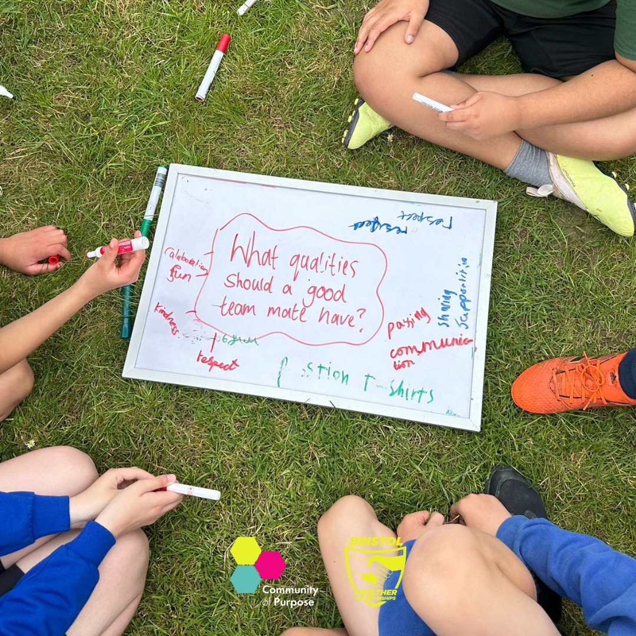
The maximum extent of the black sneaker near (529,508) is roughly twenty-four centimetres.
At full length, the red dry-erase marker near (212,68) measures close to twelve centimetres.
